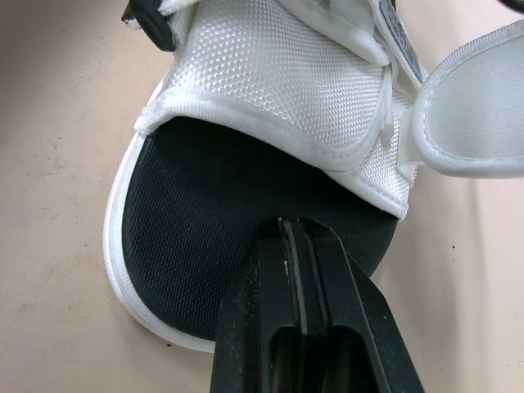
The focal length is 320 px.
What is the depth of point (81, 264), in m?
0.087
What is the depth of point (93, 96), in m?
0.106
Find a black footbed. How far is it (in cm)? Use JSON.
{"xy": [208, 182], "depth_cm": 8.5}
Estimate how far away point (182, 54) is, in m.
0.074
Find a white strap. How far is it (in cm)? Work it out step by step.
Pixel: (463, 127)
Opposite edges: (460, 48), (460, 175)
Span in pixels = 175 - 48 = 127 px
True span ≈ 4.3 cm
Depth = focal length · true span / span in pixels = 320 · 4.3 / 127 = 10.8 cm
